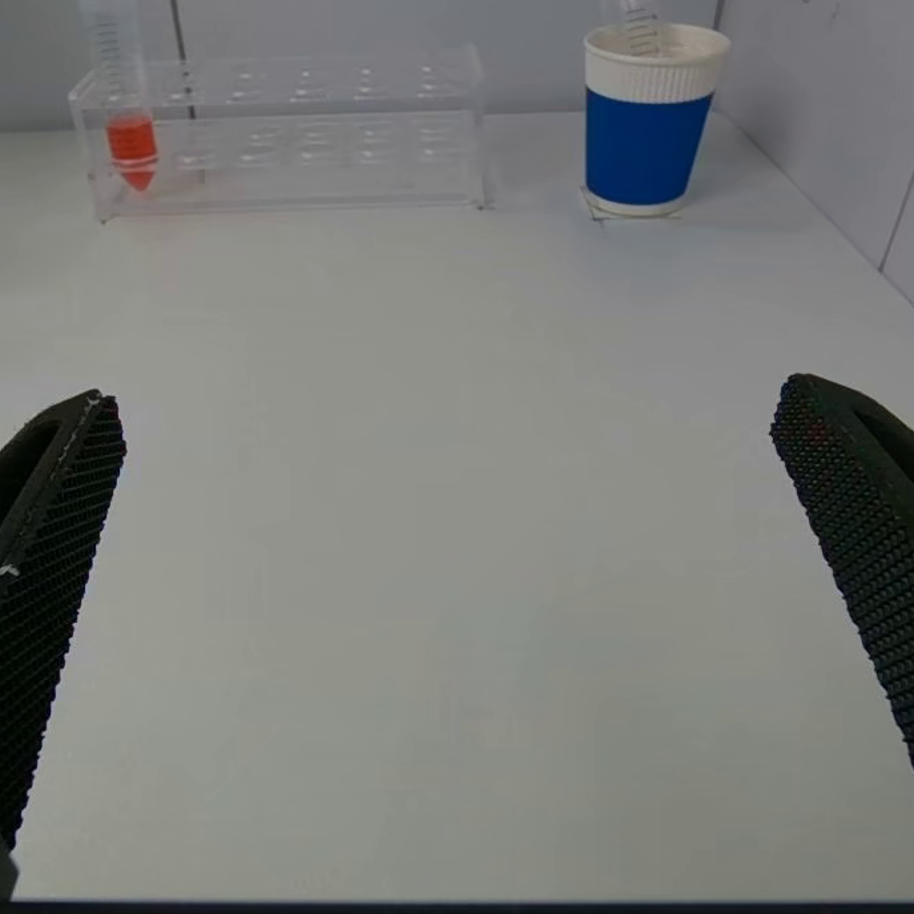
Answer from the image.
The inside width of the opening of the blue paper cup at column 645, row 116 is 7 cm.
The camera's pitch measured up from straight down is 51°.
